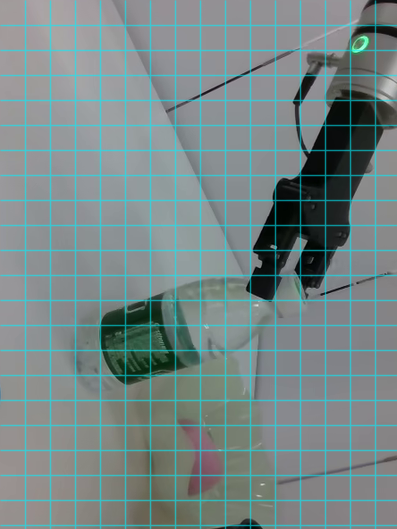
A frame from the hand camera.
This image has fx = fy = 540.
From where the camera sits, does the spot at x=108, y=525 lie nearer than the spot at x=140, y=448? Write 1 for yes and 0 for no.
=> 1
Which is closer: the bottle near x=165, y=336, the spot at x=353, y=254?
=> bottle near x=165, y=336
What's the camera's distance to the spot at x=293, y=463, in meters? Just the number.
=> 0.662
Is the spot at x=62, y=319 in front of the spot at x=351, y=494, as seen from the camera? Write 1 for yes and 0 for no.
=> 1
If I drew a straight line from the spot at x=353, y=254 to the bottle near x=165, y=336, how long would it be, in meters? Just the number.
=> 0.630
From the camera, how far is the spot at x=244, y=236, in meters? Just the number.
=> 0.962
